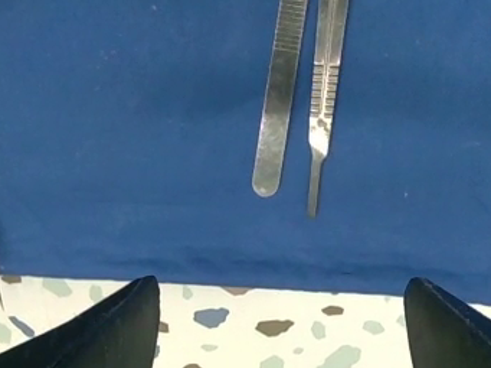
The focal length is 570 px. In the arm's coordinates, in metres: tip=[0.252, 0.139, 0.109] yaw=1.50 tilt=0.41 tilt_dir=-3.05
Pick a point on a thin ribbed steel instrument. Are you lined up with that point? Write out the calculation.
Thin ribbed steel instrument: at (330, 25)
Where the gripper would land: (299, 164)
Gap right in the picture ≈ 0.010 m
Gap up in the picture ≈ 0.055 m
Picture right, in the arm's axes = (cos(yaw), sin(yaw)) = (cos(1.50), sin(1.50)) = (0.071, 0.997)
Picture up, in the arm's axes = (-sin(yaw), cos(yaw)) = (-0.997, 0.071)
Move = gap right × picture right + gap up × picture up = 0.010 × (0.071, 0.997) + 0.055 × (-0.997, 0.071) = (-0.054, 0.014) m
New position = tip + move = (0.252, 0.139) + (-0.054, 0.014) = (0.198, 0.153) m
Distance to move = √((-0.054)² + 0.014²) = 0.056 m
Lined up (within 0.02 m)? 0.056 ≥ 0.02, so no
